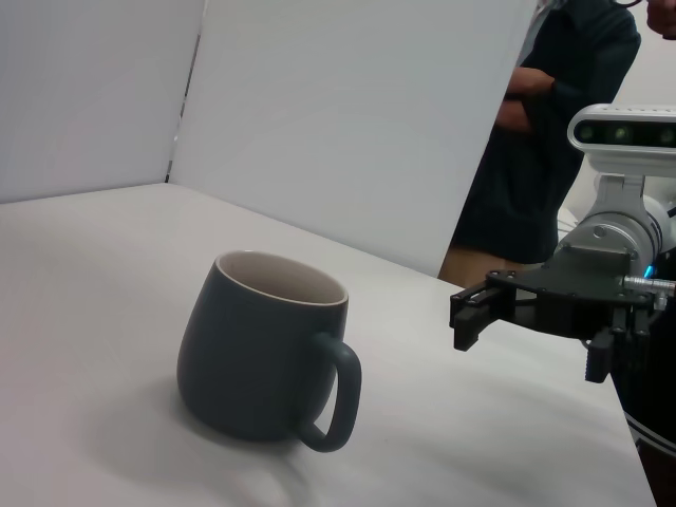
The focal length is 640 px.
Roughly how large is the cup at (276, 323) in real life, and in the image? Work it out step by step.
Physical size ≈ 12.0 cm
Edge pixels: (259, 441), (286, 257)
Size in the image = √((286 − 259)² + (441 − 257)²) = 186 px
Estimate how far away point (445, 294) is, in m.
0.773
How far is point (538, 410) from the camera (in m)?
0.525
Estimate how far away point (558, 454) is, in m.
0.460
